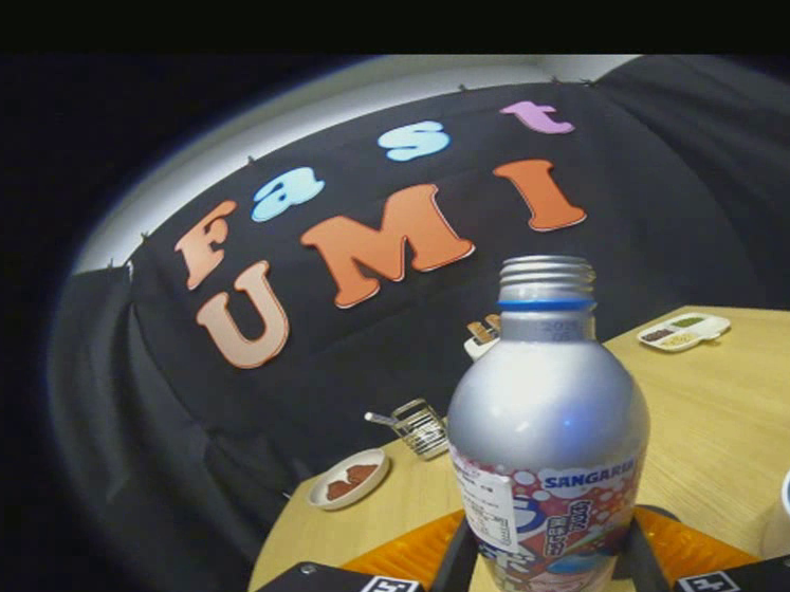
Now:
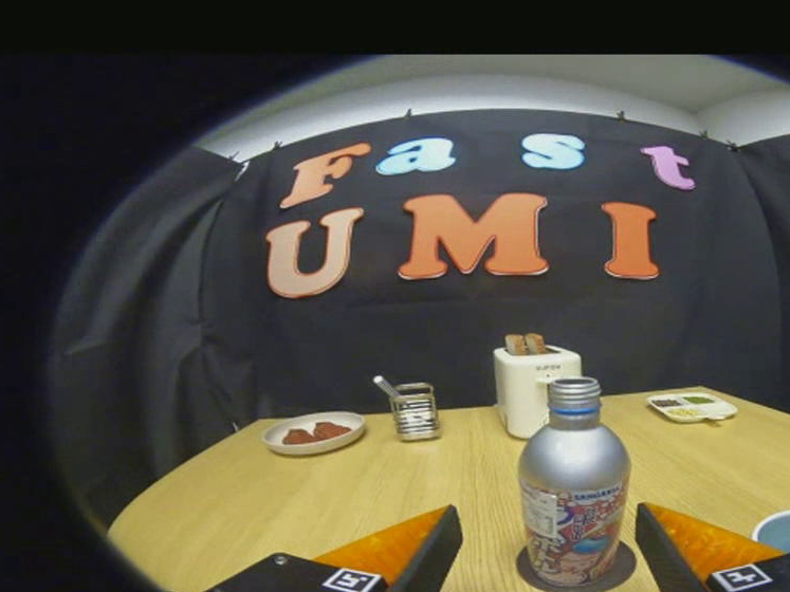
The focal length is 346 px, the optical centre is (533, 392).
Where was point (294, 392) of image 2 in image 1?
[316, 447]
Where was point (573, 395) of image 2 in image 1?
moved
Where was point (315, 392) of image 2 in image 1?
[334, 440]
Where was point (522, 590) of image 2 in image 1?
out of view
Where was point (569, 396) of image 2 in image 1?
moved
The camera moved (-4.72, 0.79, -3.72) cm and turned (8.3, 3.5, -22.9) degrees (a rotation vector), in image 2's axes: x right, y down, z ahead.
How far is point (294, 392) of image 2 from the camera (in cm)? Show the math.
Match in image 1: (316, 447)
Lens distortion: too large to triangulate
Depth by eye ≈ 68.7 cm
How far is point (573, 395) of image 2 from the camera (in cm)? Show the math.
Match in image 1: it moved, so can't triangulate
Depth by eye ≈ 18.4 cm
